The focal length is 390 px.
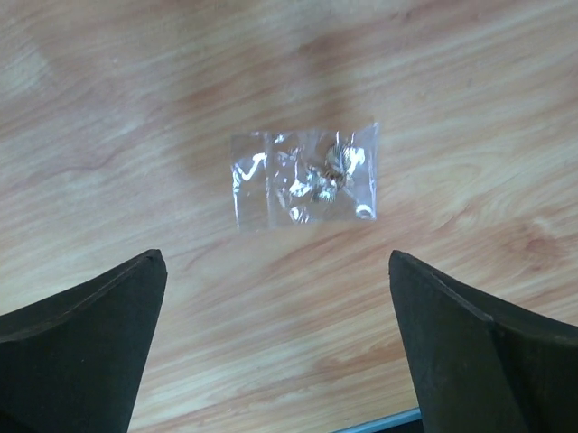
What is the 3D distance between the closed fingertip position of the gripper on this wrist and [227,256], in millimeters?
60

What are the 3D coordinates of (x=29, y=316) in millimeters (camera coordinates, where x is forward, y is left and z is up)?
(83, 57, -22)

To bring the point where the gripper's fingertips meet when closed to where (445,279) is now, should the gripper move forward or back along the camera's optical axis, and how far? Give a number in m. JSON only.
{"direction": "back", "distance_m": 0.039}

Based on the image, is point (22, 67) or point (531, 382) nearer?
point (531, 382)

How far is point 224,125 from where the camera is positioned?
0.170 metres

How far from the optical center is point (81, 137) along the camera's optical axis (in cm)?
16.7

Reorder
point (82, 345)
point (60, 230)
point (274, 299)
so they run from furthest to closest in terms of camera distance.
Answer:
point (274, 299) > point (60, 230) > point (82, 345)

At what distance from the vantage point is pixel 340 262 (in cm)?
21.3

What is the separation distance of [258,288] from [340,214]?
6.3cm

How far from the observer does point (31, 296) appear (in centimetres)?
20.6

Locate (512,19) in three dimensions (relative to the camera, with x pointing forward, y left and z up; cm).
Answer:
(16.0, -9.2, 8.1)

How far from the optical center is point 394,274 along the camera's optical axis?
143 millimetres

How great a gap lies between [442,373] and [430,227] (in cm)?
11.7

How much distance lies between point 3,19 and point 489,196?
228mm

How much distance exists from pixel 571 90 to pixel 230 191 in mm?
163

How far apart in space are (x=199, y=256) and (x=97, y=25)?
114 mm

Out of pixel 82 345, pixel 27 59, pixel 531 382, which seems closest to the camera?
pixel 531 382

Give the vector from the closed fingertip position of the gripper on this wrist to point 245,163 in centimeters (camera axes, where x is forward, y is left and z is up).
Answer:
(3.1, 1.0, 4.2)

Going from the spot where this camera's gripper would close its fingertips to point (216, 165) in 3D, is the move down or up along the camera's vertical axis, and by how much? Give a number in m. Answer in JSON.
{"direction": "up", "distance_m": 0.041}

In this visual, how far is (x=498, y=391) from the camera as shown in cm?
7.5

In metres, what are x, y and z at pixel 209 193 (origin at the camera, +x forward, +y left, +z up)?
(0.186, 0.038, 0.011)

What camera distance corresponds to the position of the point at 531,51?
16.7cm

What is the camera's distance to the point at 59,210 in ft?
0.599

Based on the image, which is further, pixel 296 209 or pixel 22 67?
pixel 296 209

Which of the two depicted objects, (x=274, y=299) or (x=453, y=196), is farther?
(x=274, y=299)

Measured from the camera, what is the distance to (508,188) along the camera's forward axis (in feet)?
0.654

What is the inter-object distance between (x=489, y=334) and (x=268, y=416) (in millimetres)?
236
